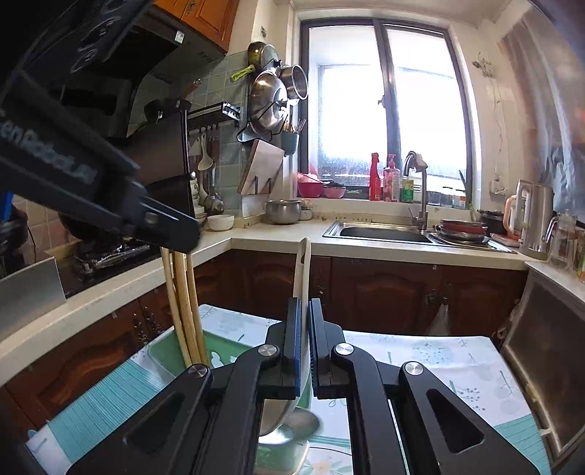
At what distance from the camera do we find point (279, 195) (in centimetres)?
153.3

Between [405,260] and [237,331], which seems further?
[405,260]

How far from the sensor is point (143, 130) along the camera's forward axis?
0.903 metres

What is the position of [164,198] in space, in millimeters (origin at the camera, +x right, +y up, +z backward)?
(-619, 232, -873)

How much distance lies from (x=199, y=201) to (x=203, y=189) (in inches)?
3.12

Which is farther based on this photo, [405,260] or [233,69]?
[233,69]

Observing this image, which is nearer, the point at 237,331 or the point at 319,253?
the point at 237,331

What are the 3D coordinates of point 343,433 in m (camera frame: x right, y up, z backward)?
(0.065, -0.279, -0.252)

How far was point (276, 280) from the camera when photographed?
3.307 feet

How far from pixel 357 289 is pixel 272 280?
1.260ft

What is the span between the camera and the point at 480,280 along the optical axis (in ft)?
2.413

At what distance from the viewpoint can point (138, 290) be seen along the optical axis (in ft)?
1.551

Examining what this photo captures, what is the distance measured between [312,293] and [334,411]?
2.220 ft

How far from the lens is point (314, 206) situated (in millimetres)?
1541

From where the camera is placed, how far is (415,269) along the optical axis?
829mm

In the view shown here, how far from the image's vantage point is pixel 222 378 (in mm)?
67

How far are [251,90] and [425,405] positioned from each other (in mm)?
1561
